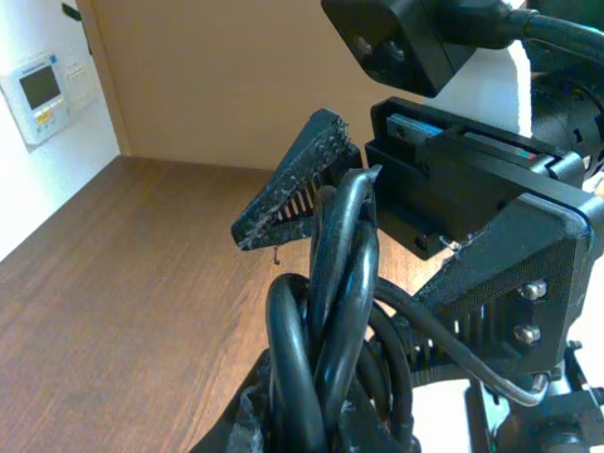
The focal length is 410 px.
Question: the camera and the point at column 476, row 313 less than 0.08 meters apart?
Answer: no

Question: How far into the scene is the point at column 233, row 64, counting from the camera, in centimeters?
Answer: Roughly 80.4 centimeters from the viewpoint.

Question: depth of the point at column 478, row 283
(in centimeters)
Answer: Approximately 11.3 centimeters.

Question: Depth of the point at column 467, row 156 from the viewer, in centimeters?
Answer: The point at column 467, row 156 sits about 14.3 centimeters away.

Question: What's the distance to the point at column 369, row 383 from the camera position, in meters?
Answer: The camera is 0.115 meters from the point at column 369, row 383.

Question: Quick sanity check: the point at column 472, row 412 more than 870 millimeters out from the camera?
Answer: no

